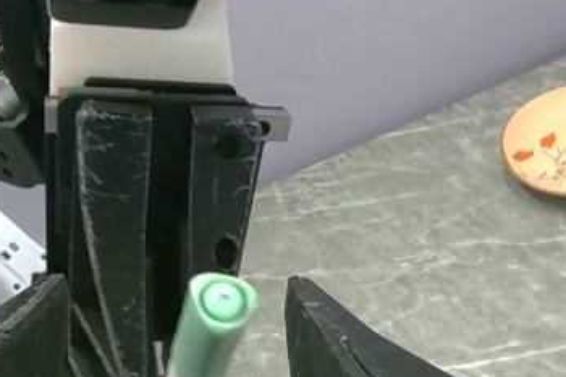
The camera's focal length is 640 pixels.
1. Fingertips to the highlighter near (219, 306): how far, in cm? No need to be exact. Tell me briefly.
The straight-line distance between the gripper tips and the highlighter near (219, 306) is 5cm.
